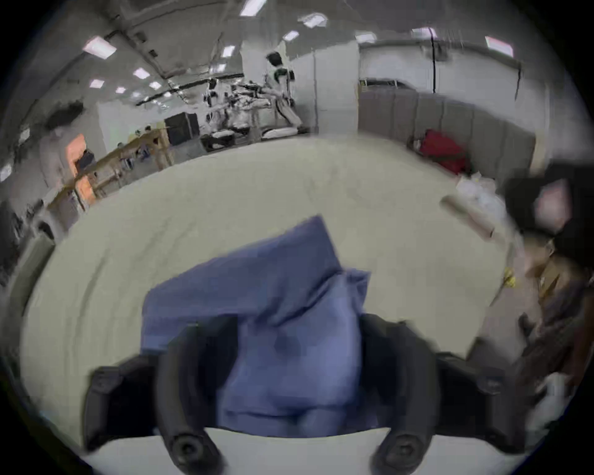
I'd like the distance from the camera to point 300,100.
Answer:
The camera is separated from point 300,100 by 2920 mm.
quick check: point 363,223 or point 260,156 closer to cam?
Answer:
Looking at point 363,223 and point 260,156, what sits nearer the lens is point 363,223.
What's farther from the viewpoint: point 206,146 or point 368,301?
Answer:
Of the two, point 206,146 and point 368,301, the farther is point 206,146.
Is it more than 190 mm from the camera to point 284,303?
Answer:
No.
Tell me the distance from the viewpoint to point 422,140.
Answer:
From the lens, point 422,140 is about 636 mm away.
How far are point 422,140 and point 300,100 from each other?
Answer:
Point 422,140 and point 300,100 sit about 3347 mm from each other.
